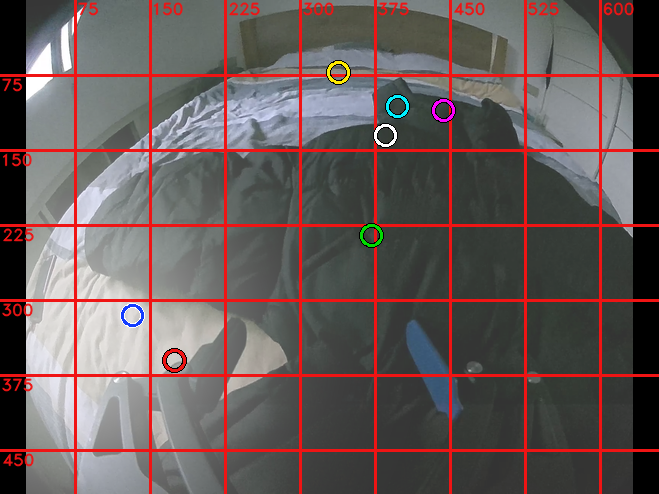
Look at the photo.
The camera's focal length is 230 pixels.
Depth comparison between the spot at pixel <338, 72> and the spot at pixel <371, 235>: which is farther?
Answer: The spot at pixel <338, 72>.
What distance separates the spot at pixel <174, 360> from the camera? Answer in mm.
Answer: 156 mm.
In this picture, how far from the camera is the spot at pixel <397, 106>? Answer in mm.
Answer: 339 mm.
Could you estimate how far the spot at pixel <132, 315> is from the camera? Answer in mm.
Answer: 176 mm.
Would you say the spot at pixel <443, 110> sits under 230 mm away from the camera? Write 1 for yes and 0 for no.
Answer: 0
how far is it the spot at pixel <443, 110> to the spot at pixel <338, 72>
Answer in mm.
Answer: 896 mm.
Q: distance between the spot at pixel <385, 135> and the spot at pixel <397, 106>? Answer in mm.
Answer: 153 mm.
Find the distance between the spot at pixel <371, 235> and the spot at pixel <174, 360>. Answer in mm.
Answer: 196 mm.
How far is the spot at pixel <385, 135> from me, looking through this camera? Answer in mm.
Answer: 256 mm.
